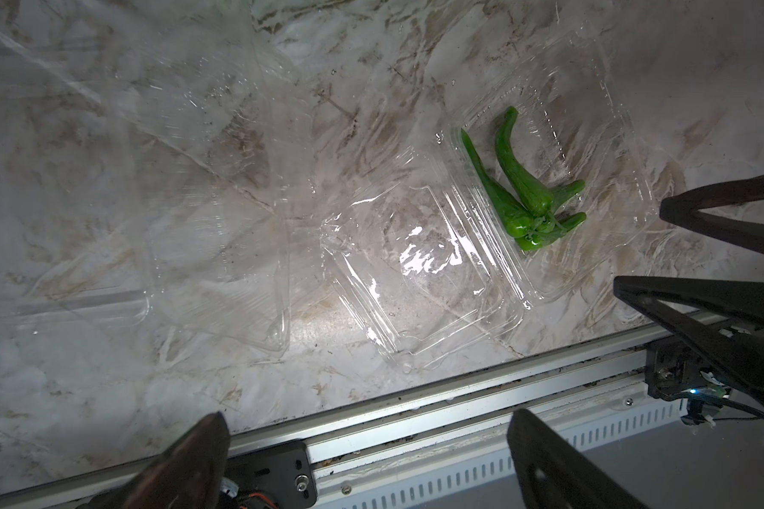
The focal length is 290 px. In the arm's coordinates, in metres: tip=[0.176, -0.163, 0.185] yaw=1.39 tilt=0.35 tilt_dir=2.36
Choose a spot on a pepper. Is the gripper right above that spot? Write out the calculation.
Pepper: pixel (515, 217)
Going straight down, the gripper lands at: (331, 284)
Gap right in the image ~ 0.161 m
Gap up in the image ~ 0.055 m
Image right, in the arm's axes = (cos(yaw), sin(yaw)) = (cos(1.39), sin(1.39)) = (0.180, 0.984)
Image up, in the arm's axes = (-sin(yaw), cos(yaw)) = (-0.984, 0.180)
Move = gap right * image right + gap up * image up = 0.161 * (0.180, 0.984) + 0.055 * (-0.984, 0.180) = (-0.025, 0.168) m
Target = tip + move = (0.176, -0.163) + (-0.025, 0.168) = (0.151, 0.005) m
Distance to move = sqrt((-0.025)**2 + 0.168**2) = 0.170 m
Lined up (within 0.02 m)? 0.170 >= 0.02, so no
